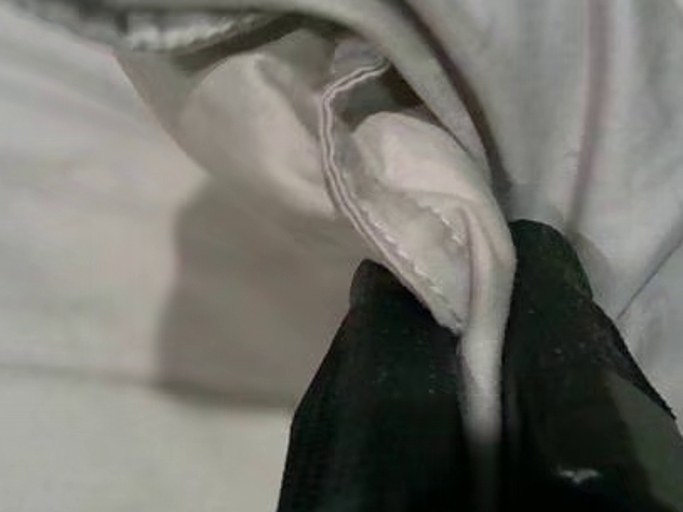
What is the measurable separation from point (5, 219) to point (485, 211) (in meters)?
0.180

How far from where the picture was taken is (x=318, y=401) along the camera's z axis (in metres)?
0.065

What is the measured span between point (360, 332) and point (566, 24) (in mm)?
60

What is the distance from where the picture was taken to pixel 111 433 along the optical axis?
0.595ft

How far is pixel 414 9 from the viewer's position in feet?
0.276

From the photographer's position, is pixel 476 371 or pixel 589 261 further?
pixel 589 261

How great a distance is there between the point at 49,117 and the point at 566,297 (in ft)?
0.641

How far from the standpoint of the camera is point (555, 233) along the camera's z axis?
0.075m

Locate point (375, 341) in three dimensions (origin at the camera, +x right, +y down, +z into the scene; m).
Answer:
(0.003, 0.008, 0.065)

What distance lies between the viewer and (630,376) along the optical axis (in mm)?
62

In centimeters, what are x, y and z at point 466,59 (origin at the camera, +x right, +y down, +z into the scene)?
(1.6, -2.5, 8.4)

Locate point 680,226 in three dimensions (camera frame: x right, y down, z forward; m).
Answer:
(0.057, -0.005, 0.110)

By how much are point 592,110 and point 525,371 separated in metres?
0.053

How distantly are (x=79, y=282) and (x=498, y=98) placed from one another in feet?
0.473

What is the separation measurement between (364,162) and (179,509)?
0.414 feet

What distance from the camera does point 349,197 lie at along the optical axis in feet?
0.242

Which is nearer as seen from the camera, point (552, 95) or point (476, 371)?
point (476, 371)

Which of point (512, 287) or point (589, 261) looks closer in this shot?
point (512, 287)

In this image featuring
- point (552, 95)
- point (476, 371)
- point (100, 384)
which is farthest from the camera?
point (100, 384)

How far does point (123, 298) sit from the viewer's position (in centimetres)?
18.9

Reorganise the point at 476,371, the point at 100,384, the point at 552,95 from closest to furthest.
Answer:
the point at 476,371 < the point at 552,95 < the point at 100,384

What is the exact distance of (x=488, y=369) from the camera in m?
0.065

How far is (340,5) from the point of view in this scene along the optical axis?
0.081 meters
